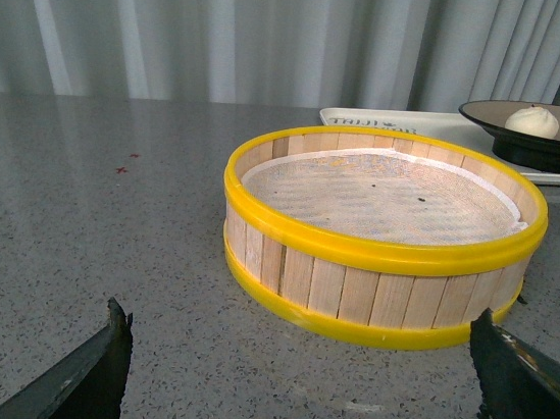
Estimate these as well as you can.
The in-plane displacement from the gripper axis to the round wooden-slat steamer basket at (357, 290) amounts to 4.2 centimetres right and 5.8 centimetres down.
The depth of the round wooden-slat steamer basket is 21.6 centimetres.
